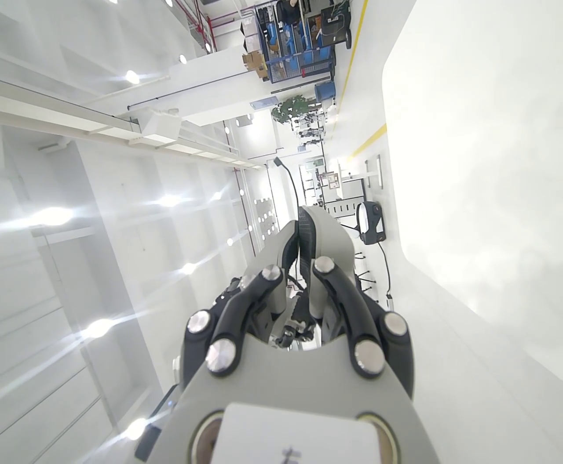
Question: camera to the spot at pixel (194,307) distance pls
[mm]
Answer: That's 5223mm.

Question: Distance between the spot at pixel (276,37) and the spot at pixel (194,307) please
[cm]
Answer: The distance is about 674.2cm.

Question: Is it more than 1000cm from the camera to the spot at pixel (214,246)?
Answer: no

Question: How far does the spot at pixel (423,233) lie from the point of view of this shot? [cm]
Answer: Approximately 48.2cm.

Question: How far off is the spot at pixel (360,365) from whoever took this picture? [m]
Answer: Around 0.066m.

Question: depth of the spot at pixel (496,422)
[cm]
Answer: Somewhere near 117.1cm.

